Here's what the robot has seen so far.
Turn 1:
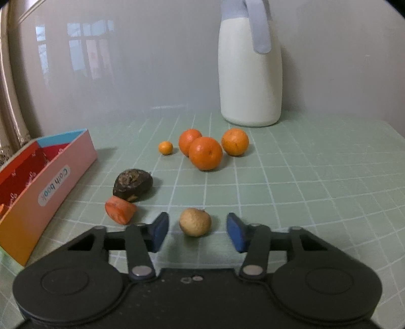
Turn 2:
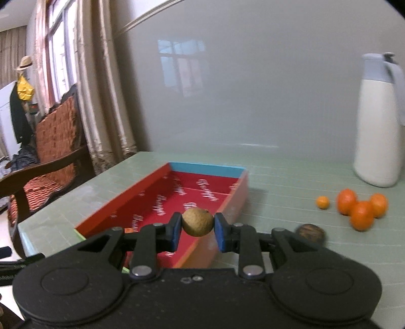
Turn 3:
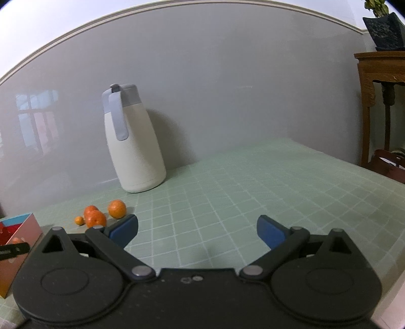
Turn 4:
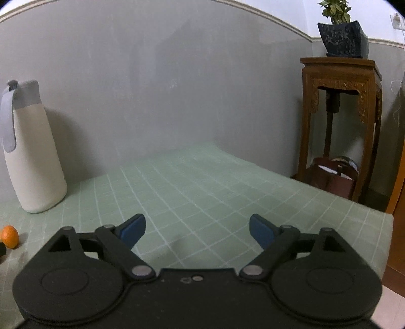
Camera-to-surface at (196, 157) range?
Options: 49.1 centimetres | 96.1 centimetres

49.1 centimetres

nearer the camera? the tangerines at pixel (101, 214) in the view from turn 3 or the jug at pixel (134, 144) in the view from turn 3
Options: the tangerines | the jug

the tangerines

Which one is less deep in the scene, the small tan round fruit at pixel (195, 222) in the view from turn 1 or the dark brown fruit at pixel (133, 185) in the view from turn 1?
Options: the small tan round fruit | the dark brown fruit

the small tan round fruit

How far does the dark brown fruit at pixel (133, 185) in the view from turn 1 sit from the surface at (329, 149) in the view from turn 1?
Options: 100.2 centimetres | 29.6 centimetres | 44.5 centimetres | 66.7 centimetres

29.6 centimetres

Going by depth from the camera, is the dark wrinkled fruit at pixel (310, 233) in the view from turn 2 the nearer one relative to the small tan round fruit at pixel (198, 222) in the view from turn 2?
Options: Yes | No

No

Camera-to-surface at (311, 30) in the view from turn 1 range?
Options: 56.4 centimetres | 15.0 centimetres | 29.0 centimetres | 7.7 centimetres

29.0 centimetres

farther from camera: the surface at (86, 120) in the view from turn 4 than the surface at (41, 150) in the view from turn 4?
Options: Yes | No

Yes

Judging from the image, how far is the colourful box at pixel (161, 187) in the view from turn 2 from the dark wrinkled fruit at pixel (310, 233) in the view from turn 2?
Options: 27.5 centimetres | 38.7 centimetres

27.5 centimetres

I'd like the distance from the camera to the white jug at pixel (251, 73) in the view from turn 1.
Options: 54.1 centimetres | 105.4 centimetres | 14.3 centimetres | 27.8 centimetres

27.8 centimetres

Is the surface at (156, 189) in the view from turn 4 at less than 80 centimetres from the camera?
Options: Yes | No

Yes

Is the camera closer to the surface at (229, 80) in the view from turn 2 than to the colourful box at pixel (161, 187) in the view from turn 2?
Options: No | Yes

No

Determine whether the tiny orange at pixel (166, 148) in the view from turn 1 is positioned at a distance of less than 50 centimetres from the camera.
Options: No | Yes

Yes

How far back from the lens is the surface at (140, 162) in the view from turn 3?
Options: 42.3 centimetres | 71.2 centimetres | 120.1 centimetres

42.3 centimetres

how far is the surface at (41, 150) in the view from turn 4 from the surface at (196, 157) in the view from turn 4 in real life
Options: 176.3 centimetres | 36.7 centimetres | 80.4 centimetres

36.7 centimetres

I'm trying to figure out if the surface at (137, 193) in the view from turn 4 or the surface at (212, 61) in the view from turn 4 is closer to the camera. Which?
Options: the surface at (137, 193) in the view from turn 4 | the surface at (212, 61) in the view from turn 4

the surface at (137, 193) in the view from turn 4

